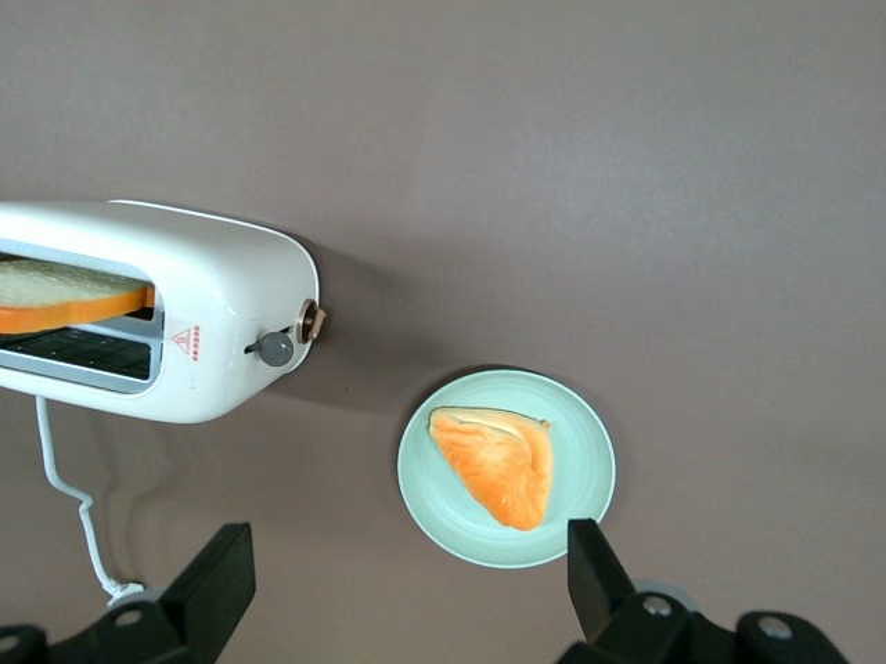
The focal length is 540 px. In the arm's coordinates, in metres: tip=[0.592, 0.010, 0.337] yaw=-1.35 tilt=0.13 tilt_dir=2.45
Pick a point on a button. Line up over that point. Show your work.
Button: at (276, 349)
Spot straight below the gripper: (477, 314)
Error right in the image ≈ -0.125 m
Error up in the image ≈ 0.003 m
Image right, in the arm's axes = (cos(yaw), sin(yaw)) = (cos(-1.35), sin(-1.35)) = (0.219, -0.976)
Image up, in the arm's axes = (-sin(yaw), cos(yaw)) = (0.976, 0.219)
Move = error right * image right + error up * image up = -0.125 * (0.219, -0.976) + 0.003 * (0.976, 0.219) = (-0.024, 0.123) m
New position = tip + move = (0.592, 0.010) + (-0.024, 0.123) = (0.568, 0.133) m
Length of the move = sqrt((-0.024)^2 + 0.123^2) = 0.125 m
Already lined up (within 0.02 m)? 0.125 >= 0.02, so no
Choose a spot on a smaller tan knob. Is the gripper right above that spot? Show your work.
Smaller tan knob: at (312, 323)
Spot straight below the gripper: (477, 314)
Error right in the image ≈ -0.137 m
Error up in the image ≈ 0.001 m
Image right, in the arm's axes = (cos(yaw), sin(yaw)) = (cos(-1.35), sin(-1.35)) = (0.219, -0.976)
Image up, in the arm's axes = (-sin(yaw), cos(yaw)) = (0.976, 0.219)
Move = error right * image right + error up * image up = -0.137 * (0.219, -0.976) + 0.001 * (0.976, 0.219) = (-0.029, 0.134) m
New position = tip + move = (0.592, 0.010) + (-0.029, 0.134) = (0.563, 0.144) m
Length of the move = sqrt((-0.029)^2 + 0.134^2) = 0.137 m
Lined up (within 0.02 m)? 0.137 >= 0.02, so no
